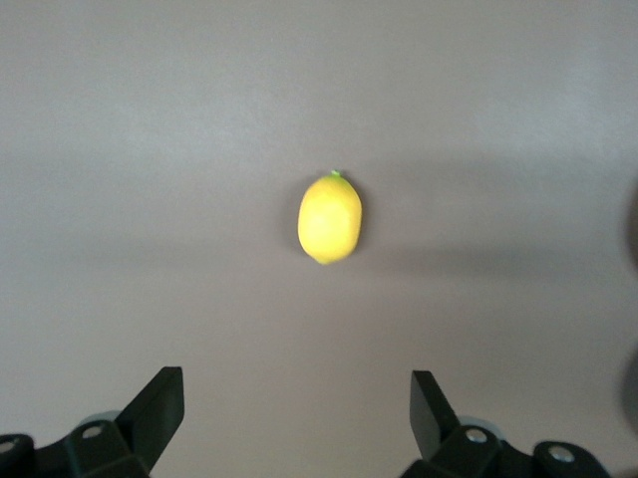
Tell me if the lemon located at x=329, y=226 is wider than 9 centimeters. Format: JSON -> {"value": false}
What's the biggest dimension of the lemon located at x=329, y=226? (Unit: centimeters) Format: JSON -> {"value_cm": 8.7}
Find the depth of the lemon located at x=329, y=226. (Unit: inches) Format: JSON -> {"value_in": 14.3}
